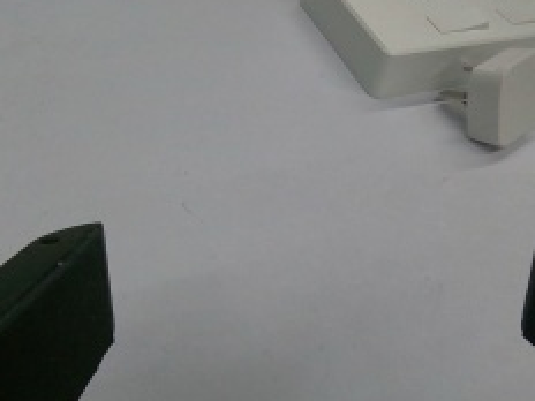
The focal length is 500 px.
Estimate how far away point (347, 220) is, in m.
0.190
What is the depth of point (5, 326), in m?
0.065
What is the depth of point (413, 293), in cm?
17.4
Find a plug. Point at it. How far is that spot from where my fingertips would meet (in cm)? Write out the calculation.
Where the fingertips would meet: at (328, 277), depth: about 11.4 cm
Plug: at (508, 79), depth: about 20.4 cm
Forward = object depth - fingertip depth = 20.4 - 11.4 = 9.0 cm
Right of the fingertips: about 8.1 cm
Down from the fingertips: about -7.5 cm
Straight-line distance = sqrt(forward^2 + right^2 + down^2) = sqrt(9.0^2 + 8.1^2 + (-7.5)^2) = 14.2 cm
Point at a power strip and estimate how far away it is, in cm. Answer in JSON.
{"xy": [416, 24], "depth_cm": 23.5}
